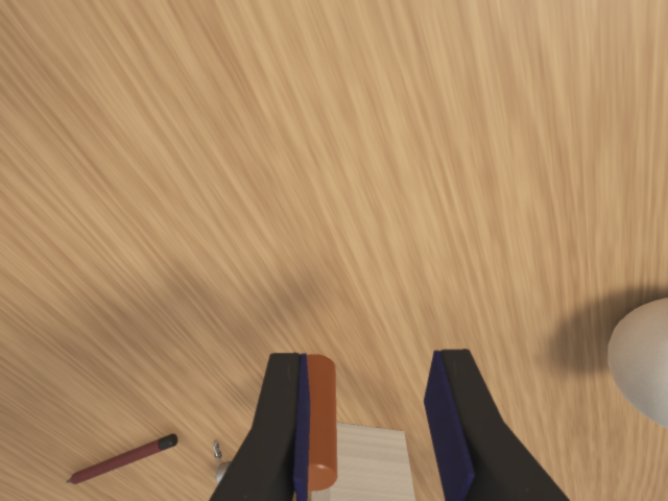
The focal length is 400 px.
distance from camera to the pen located at (124, 458)?
[1] 25.3 centimetres
[2] 36.1 centimetres
[1]
Is the block located at (370, 466) nearer the camera than the cylinder located at (323, 423) is?
[1] Yes
[2] No
[2]
What's the camera depth reading for the surface at (645, 454)?
[1] 39.3 centimetres
[2] 26.9 centimetres
[3] 18.4 centimetres
[4] 57.5 centimetres
[2]
Quick check: how far is the cylinder located at (323, 423) from the bolt located at (217, 450)?
[1] 6.2 centimetres
[2] 3.3 centimetres
[3] 11.4 centimetres
[4] 21.2 centimetres
[3]
Is the surface at (462, 18) set back farther from the camera than the bolt located at (217, 450)?
[1] Yes
[2] No
[2]
